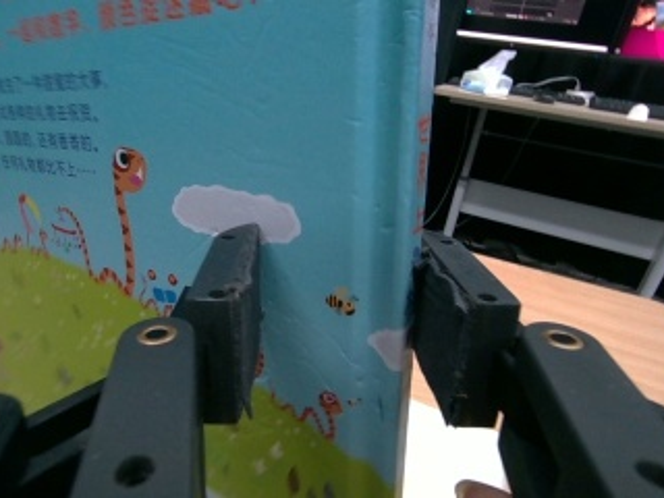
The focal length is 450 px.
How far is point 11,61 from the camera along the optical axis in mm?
134

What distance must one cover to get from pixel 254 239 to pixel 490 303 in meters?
0.04

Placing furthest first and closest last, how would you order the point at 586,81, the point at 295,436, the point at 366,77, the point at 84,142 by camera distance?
1. the point at 586,81
2. the point at 84,142
3. the point at 295,436
4. the point at 366,77

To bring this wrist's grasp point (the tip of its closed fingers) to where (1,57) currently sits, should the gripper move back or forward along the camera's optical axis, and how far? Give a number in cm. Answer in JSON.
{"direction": "forward", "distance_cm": 2.5}

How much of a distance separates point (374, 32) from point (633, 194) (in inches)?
79.94

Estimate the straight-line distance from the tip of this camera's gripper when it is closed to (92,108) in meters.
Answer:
0.08

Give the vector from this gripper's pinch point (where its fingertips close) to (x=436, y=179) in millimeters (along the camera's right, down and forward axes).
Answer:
(447, -306, 1870)

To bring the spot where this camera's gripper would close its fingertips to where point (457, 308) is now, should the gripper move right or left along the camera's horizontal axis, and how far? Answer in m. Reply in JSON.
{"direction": "right", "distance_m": 0.022}

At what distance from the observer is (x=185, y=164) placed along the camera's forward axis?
100 mm

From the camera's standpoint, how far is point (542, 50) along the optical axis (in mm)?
1693

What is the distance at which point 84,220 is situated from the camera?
0.472 feet

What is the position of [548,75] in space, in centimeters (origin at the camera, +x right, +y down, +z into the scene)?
(82.8, -66.6, 179.4)

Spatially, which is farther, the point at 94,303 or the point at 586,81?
the point at 586,81

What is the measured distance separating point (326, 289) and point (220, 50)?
0.167 feet

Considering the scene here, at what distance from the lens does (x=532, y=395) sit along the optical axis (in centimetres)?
6.8

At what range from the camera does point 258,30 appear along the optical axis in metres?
0.08

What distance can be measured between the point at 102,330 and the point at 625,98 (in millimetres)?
2088

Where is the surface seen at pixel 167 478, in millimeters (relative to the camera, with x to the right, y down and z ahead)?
(-17, 24, 45)

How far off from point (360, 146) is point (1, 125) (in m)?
0.15

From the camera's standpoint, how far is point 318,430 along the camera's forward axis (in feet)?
0.32

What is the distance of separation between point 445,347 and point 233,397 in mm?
39

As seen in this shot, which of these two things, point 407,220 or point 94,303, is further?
point 94,303

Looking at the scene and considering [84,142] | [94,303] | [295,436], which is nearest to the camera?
[295,436]

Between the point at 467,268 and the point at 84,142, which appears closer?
the point at 467,268

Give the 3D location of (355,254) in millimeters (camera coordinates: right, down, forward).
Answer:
(4, 1, 84)

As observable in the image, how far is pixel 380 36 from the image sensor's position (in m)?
0.07

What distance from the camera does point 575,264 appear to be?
2112 millimetres
